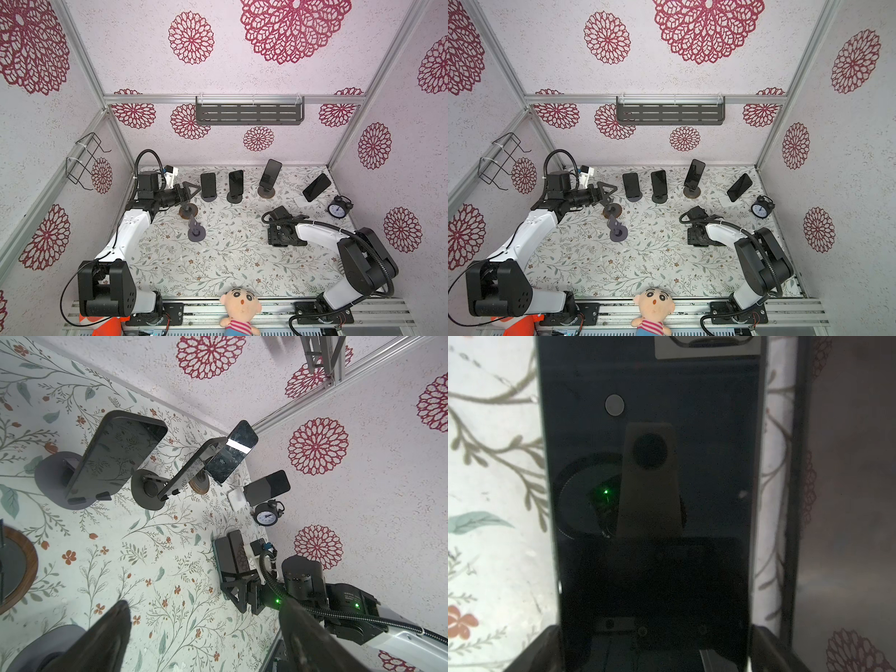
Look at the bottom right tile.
Could you work out the full three-part move from my fingertips to the flat phone at column 650, row 459?

0 cm left / 6 cm up / 1 cm forward

